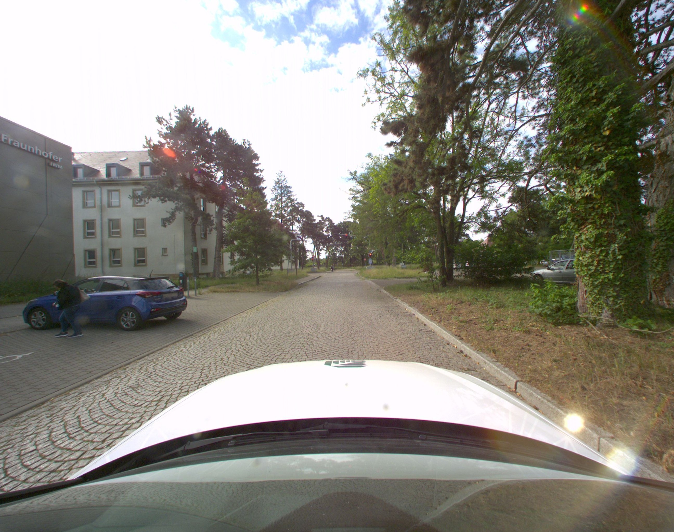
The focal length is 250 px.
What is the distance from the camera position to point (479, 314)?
5.97 metres

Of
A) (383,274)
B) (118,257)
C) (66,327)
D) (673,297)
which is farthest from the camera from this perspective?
(118,257)

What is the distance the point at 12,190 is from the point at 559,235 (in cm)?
2506

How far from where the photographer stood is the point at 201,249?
32987 mm

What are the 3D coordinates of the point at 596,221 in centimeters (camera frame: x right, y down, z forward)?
(414, -69, 410)

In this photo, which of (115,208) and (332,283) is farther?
(115,208)

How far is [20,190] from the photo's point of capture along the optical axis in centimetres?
1477

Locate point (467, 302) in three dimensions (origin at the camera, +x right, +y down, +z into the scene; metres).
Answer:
(3.84, 1.13, 7.67)

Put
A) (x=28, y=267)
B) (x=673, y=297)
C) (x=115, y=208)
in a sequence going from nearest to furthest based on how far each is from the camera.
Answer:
(x=673, y=297) < (x=28, y=267) < (x=115, y=208)

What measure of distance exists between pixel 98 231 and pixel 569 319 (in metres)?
41.4

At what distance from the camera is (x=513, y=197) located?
37.2 ft

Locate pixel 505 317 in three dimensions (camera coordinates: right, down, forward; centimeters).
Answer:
(321, 103, 496)

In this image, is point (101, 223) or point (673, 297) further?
point (101, 223)

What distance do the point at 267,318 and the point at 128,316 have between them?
11.9 feet

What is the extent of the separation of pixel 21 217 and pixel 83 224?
1895 cm

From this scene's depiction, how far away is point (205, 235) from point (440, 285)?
31847mm

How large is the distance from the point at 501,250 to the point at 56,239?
1069 inches

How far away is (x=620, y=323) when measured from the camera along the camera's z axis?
3.93 metres

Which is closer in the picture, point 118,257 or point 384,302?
point 384,302

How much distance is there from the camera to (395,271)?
28.4 m

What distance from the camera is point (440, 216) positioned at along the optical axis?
47.1ft

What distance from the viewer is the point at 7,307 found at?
10.4m

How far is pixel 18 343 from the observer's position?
18.7 ft
